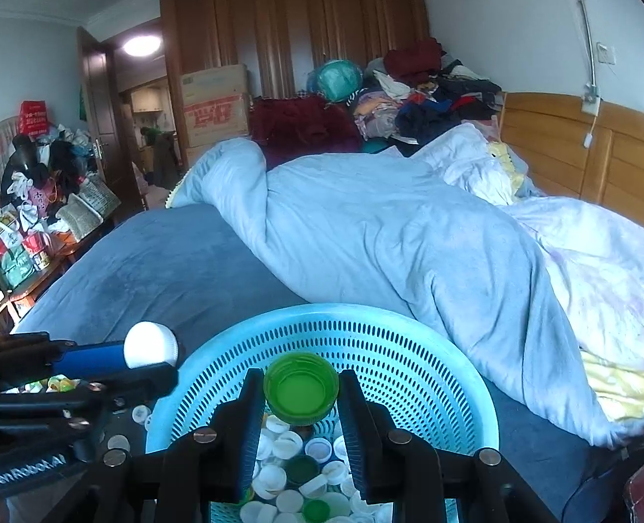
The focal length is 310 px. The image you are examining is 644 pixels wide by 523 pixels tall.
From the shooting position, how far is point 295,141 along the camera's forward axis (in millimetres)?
1604

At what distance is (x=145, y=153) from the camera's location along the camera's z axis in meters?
3.407

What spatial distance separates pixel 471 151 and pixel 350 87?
913mm

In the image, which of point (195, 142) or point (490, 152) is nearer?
point (490, 152)

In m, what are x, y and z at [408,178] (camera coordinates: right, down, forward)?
(0.328, -0.321, 1.095)

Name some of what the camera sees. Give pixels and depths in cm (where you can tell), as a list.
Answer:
- cluttered side table (21, 235)
- green bottle cap (301, 388): 11.6 cm

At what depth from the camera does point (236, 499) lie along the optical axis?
0.056 metres

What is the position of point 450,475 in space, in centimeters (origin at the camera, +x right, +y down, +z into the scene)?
(3.6, 5.5, 6.1)

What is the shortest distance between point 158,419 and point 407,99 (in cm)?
185.6

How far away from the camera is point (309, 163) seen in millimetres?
1260

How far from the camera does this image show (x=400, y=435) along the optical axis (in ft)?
0.241

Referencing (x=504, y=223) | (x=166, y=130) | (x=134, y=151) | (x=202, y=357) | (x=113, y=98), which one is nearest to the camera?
(x=202, y=357)

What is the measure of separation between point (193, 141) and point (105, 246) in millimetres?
953

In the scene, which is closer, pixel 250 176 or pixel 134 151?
pixel 250 176

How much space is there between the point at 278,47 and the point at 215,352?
2.171 metres

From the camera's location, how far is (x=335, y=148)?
1621 mm

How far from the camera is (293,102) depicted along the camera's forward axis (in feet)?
5.578

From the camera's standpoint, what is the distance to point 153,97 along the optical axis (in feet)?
9.862
